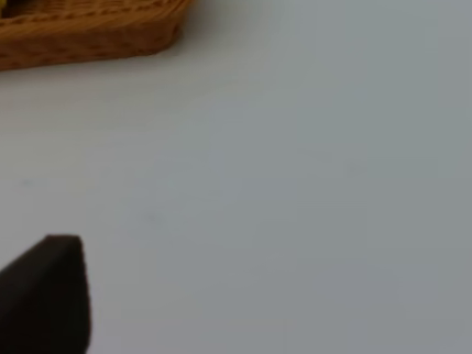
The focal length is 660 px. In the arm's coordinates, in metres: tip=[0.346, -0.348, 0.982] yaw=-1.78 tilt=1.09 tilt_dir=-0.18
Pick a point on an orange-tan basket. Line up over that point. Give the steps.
Orange-tan basket: pixel (66, 35)
Going straight down, the gripper lands: below the image
Gap right in the image ≈ -0.189 m
Gap up in the image ≈ 0.306 m
Image right, in the arm's axes = (cos(yaw), sin(yaw)) = (cos(-1.78), sin(-1.78)) = (-0.208, -0.978)
Image up, in the arm's axes = (-sin(yaw), cos(yaw)) = (0.978, -0.208)
Move = gap right × image right + gap up × image up = -0.189 × (-0.208, -0.978) + 0.306 × (0.978, -0.208) = (0.339, 0.121) m
New position = tip + move = (0.346, -0.348) + (0.339, 0.121) = (0.685, -0.227) m
Distance to move = √(0.339² + 0.121²) = 0.360 m
Already lined up (within 0.02 m)? 0.360 ≥ 0.02, so no
